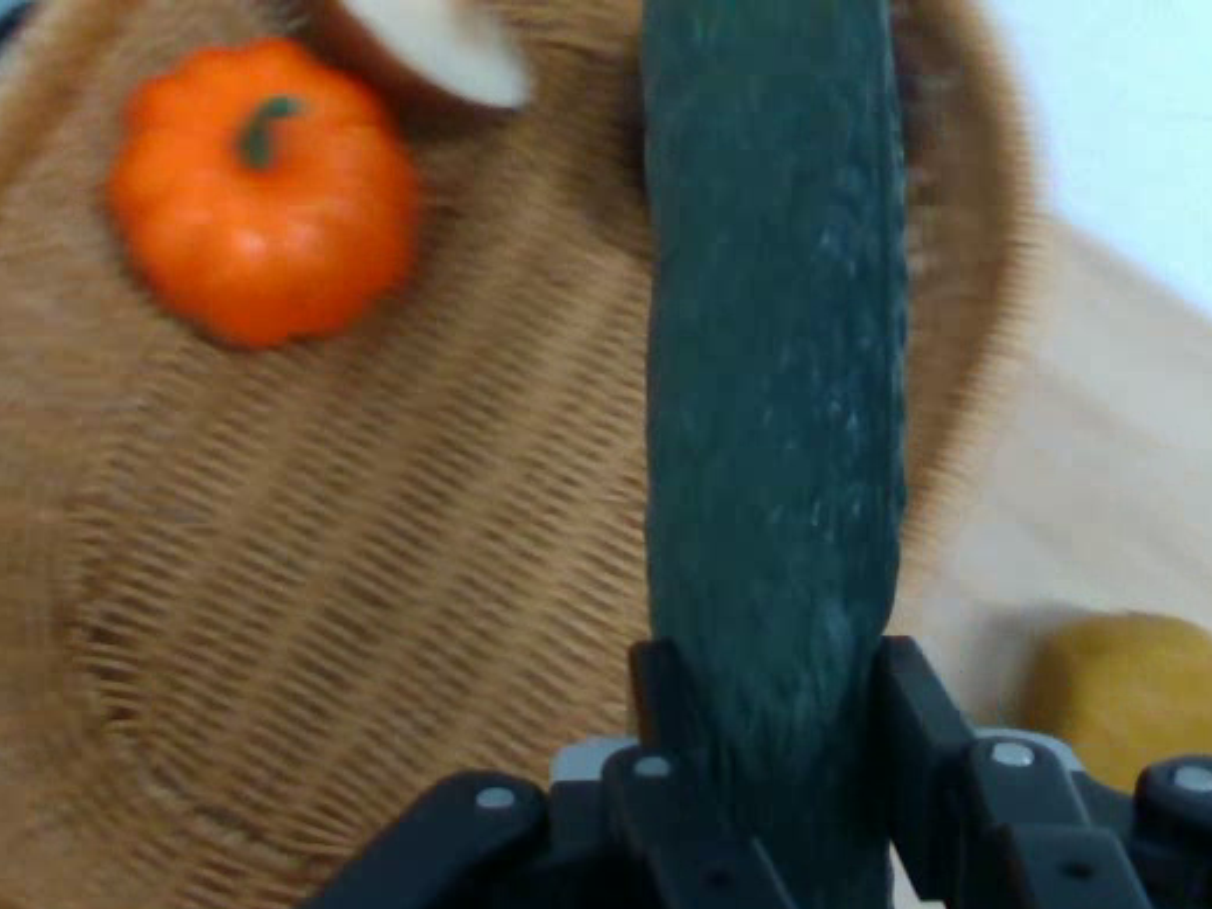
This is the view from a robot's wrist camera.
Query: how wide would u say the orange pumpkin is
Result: 3.3 inches.
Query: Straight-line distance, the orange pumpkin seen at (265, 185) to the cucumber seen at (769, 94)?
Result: 9.2 inches.
